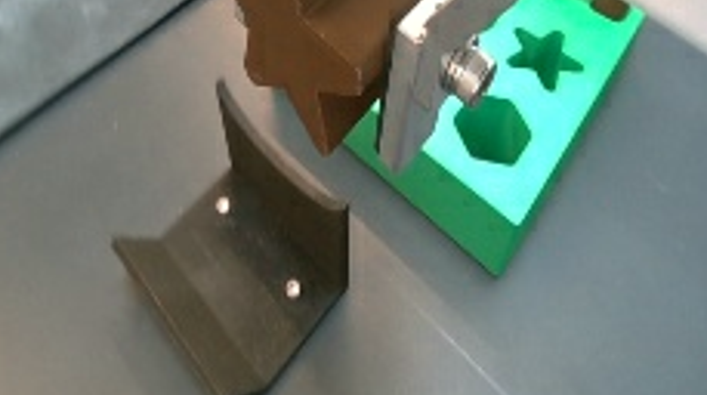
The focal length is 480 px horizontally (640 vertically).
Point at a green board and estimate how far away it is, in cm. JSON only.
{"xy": [483, 177], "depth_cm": 31.3}
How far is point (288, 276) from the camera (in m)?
0.333
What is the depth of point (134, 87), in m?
0.443
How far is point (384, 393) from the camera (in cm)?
29.9
